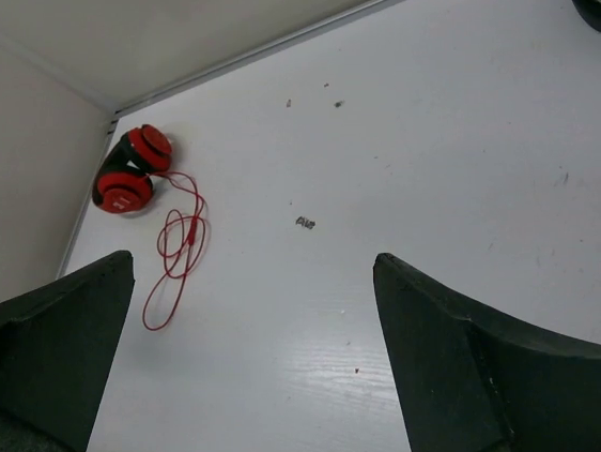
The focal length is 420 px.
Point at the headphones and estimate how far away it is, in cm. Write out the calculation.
Pixel: (122, 187)
Edges: (108, 211), (156, 130)
Apparent size = √((156 - 108)² + (211 - 130)²) = 94 px
Real size ≈ 15.7 cm
Distance = focal length × real size / apparent size = 420 × 15.7 / 94 = 70.1 cm
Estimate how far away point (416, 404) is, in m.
0.107
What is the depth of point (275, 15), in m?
0.680
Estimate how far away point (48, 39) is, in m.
0.831
